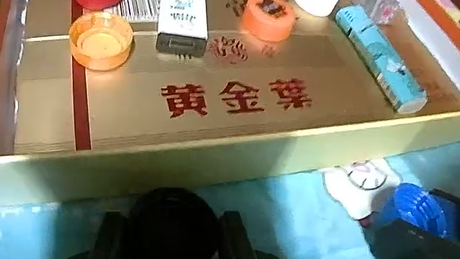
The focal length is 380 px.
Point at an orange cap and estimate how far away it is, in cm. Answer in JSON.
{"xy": [269, 17], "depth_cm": 19.8}
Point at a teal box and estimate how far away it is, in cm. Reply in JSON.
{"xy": [382, 59], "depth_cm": 19.8}
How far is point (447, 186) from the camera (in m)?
0.162
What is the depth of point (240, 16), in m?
0.214
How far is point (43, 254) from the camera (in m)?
0.122
